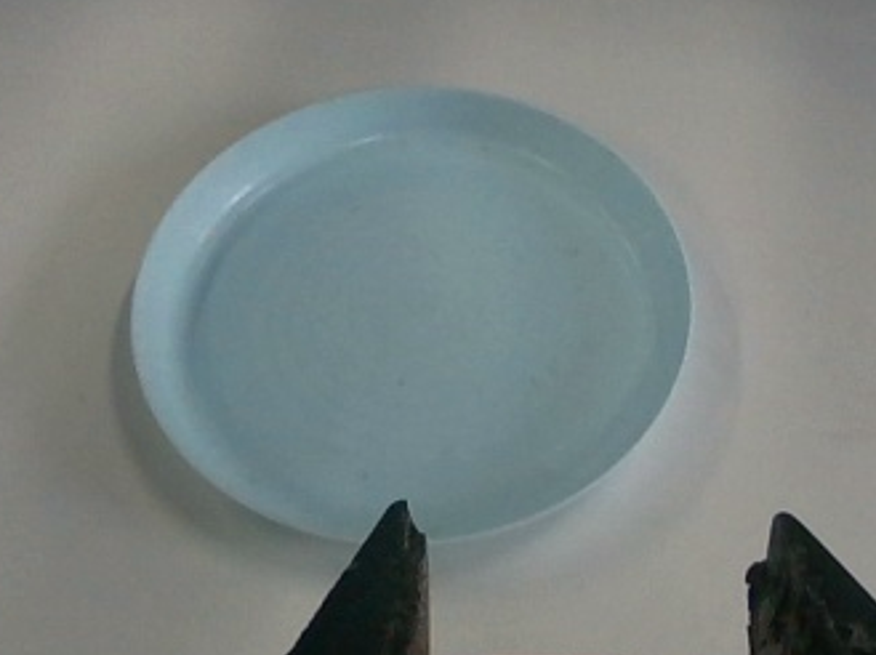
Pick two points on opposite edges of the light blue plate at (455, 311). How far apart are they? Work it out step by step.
Actual size ≈ 18.1 cm
Endpoints: (133, 320), (687, 306)
Size in pixels = √((687 - 133)² + (320 - 306)²) = 554 px
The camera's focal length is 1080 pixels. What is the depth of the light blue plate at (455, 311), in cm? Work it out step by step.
Distance = focal length · actual size / size in pixels = 1080 · 18.1 / 554 = 35.3 cm
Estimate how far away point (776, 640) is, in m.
0.092
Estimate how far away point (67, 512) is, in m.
0.324
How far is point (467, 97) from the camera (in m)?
0.404
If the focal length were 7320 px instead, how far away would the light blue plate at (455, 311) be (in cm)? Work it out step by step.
Distance = focal length · actual size / size in pixels = 7320 · 18.1 / 554 = 239.2 cm
